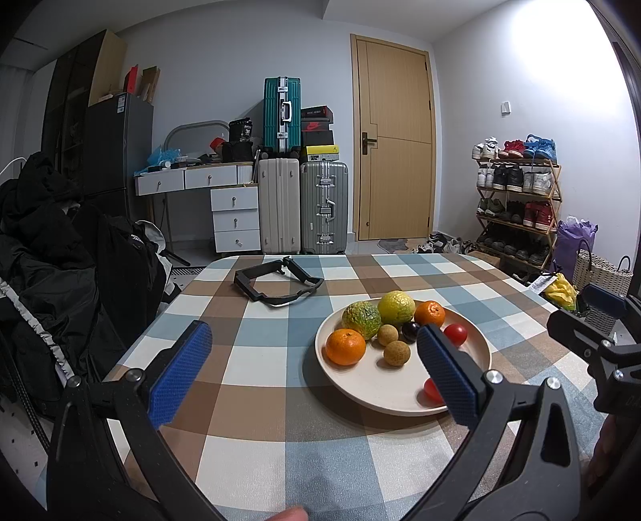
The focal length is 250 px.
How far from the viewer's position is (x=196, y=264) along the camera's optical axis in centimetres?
205.4

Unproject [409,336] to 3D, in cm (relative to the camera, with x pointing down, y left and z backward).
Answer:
(11.7, -13.0, -30.6)

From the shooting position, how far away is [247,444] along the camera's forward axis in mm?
167

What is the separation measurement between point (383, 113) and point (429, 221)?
1409 mm

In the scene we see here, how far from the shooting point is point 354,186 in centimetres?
258.9

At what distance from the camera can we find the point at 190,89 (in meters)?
2.004

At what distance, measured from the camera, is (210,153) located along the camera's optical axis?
2.171 m

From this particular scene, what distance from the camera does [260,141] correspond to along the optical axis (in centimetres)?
211.1

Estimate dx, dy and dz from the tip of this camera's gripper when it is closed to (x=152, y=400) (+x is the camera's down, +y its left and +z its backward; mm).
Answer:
(13, 52, 75)

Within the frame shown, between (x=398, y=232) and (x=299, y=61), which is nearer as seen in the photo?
(x=299, y=61)

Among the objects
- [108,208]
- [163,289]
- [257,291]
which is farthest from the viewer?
[108,208]

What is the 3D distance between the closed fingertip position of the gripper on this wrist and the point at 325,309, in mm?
291

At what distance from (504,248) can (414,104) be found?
6.388ft

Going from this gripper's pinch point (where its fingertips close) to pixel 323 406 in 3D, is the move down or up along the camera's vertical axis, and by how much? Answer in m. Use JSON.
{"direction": "down", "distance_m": 0.125}

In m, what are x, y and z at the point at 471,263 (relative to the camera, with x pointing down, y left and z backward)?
(0.035, -0.463, -0.618)

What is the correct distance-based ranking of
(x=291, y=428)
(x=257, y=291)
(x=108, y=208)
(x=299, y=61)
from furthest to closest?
1. (x=299, y=61)
2. (x=108, y=208)
3. (x=257, y=291)
4. (x=291, y=428)

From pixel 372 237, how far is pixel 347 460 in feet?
9.043

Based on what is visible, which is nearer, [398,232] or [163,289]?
[163,289]

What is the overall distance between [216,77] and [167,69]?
70.2 centimetres

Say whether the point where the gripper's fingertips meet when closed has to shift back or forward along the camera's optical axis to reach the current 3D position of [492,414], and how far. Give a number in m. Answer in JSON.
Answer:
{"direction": "back", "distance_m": 0.086}

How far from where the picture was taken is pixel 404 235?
2.850m

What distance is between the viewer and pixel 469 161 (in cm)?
217.0

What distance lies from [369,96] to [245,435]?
2.923 metres

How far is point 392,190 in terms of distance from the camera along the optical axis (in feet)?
8.696

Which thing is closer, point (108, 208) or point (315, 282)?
point (315, 282)

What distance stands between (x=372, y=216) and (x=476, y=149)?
1.389m

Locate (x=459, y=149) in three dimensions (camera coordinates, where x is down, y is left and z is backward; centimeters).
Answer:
(-117.8, -167.0, -230.3)
